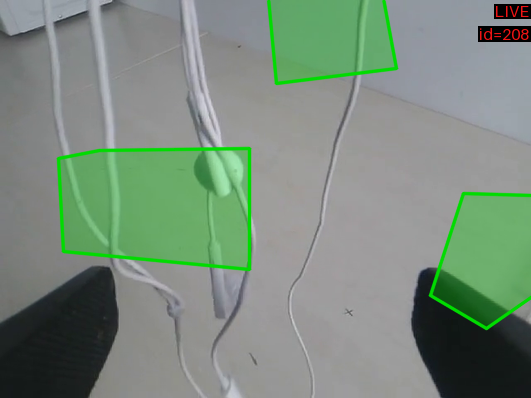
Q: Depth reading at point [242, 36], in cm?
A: 93.7cm
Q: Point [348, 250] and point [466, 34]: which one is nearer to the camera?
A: point [348, 250]
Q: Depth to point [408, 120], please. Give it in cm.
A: 67.0cm
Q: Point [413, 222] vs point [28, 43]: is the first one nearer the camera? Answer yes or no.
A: yes
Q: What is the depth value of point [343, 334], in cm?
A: 40.9cm
